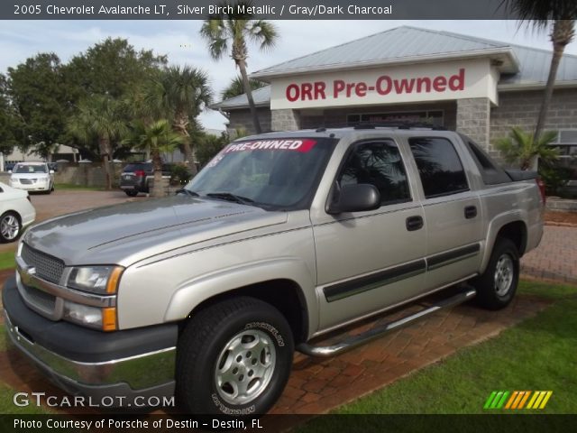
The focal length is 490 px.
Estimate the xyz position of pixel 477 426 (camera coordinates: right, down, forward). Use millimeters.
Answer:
(1175, 1304, 3053)

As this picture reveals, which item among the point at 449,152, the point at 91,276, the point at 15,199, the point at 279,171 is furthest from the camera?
the point at 15,199

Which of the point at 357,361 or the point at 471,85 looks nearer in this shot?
the point at 357,361

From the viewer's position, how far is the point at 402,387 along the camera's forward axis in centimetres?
349

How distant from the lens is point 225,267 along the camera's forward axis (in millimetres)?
2834

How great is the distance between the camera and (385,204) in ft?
12.5

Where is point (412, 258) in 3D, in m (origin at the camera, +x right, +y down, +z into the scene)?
(0.99, 0.34, 3.92)

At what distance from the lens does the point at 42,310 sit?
2.88 metres

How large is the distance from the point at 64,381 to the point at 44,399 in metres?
1.03

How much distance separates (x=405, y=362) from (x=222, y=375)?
1.71m

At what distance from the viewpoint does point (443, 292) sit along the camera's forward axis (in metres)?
5.59

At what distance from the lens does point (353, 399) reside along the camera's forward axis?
336cm

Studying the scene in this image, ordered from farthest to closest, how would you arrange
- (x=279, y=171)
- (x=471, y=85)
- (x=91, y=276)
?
1. (x=471, y=85)
2. (x=279, y=171)
3. (x=91, y=276)

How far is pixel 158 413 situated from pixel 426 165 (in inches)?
114

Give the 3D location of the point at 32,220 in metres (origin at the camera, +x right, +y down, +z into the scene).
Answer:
(-5.78, 0.09, 11.09)

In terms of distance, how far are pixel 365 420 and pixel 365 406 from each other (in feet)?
0.53

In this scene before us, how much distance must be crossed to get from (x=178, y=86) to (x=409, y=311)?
18792 mm

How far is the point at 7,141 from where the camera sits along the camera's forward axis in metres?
43.1

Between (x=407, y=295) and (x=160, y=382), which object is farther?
(x=407, y=295)

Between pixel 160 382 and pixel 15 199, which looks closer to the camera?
pixel 160 382

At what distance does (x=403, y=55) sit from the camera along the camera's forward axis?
49.1ft

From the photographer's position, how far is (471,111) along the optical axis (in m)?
14.5

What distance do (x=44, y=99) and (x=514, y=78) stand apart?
39213 mm
